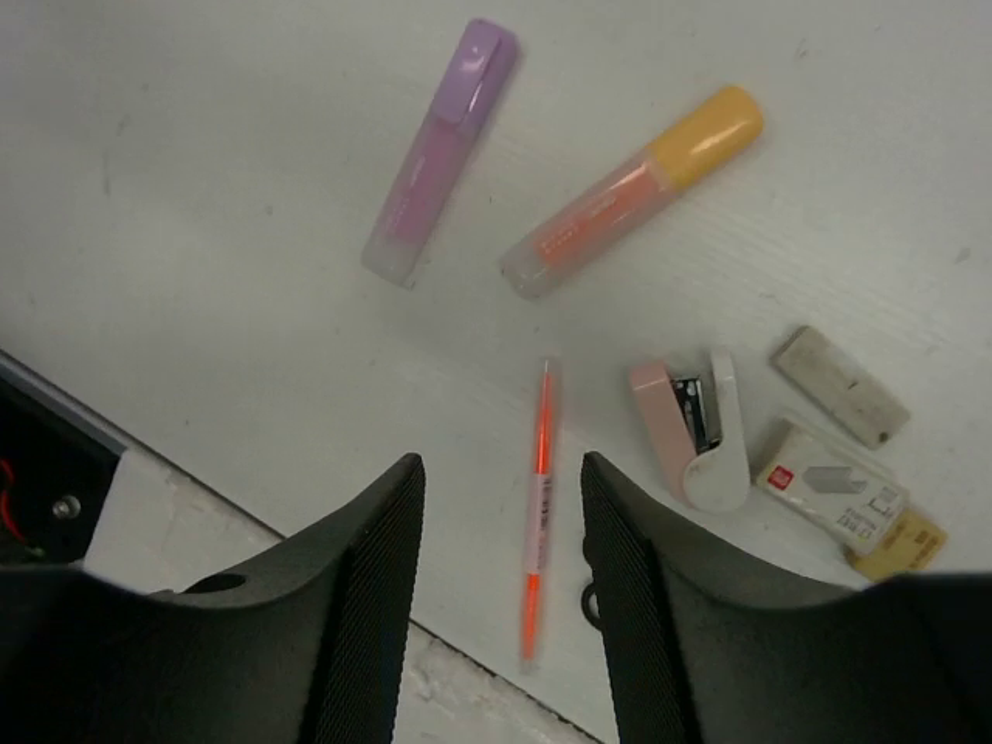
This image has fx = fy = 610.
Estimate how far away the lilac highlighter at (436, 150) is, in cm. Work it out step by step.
Actual span ~ 2.4 cm
Endpoints: (415, 140), (464, 163)
Apparent span = sqrt((464 - 415)**2 + (163 - 140)**2) = 54 px
Depth = focal length * actual span / apparent span = 610 * 2.4 / 54 = 27.1 cm
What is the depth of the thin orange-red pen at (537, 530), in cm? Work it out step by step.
Actual span ~ 15.0 cm
Endpoints: (525, 665), (553, 358)
Apparent span = sqrt((553 - 525)**2 + (665 - 358)**2) = 308 px
Depth = focal length * actual span / apparent span = 610 * 15.0 / 308 = 29.7 cm
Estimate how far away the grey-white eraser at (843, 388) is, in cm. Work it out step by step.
Actual span ~ 5.5 cm
Endpoints: (789, 341), (895, 434)
Apparent span = sqrt((895 - 789)**2 + (434 - 341)**2) = 141 px
Depth = focal length * actual span / apparent span = 610 * 5.5 / 141 = 23.8 cm
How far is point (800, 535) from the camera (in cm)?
26.1
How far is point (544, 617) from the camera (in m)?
0.29
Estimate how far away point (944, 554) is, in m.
0.25
